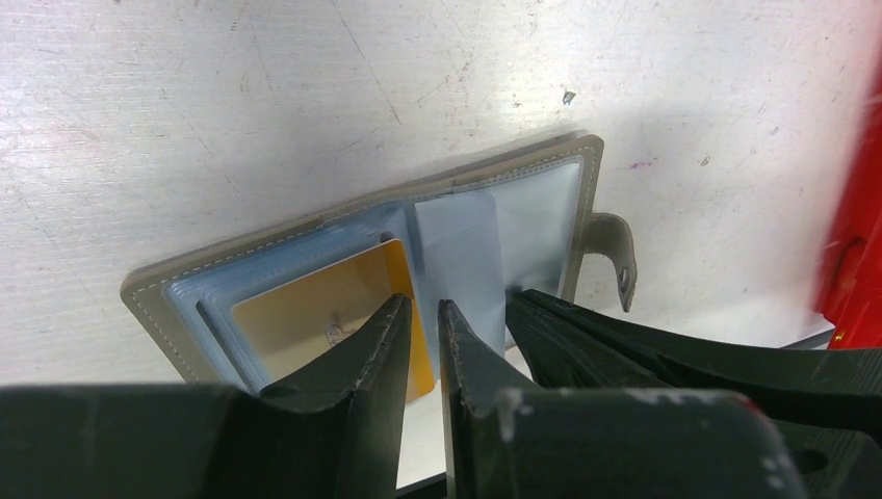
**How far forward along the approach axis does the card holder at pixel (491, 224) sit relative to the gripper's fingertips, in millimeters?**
About 35 mm.

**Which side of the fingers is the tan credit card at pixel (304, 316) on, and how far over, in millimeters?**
37 mm left.

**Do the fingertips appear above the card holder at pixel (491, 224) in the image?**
No.

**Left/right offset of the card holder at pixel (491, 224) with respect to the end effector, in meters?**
0.024 m right.

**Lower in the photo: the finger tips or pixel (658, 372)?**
Pixel (658, 372).

